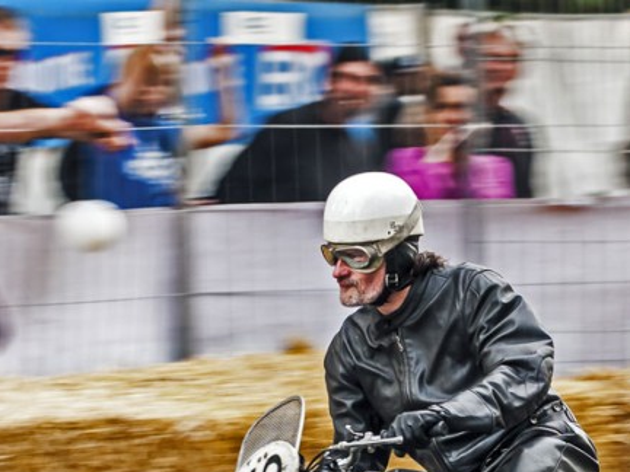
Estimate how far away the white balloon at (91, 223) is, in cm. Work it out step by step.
Edges: (54, 224), (127, 224)
True size ≈ 34.5 cm
Apparent size = 127 − 54 = 73 px
Focal length ≈ 3960 px
Depth = focal length × true size / apparent size = 3960 × 34.5 / 73 = 1871.5 cm
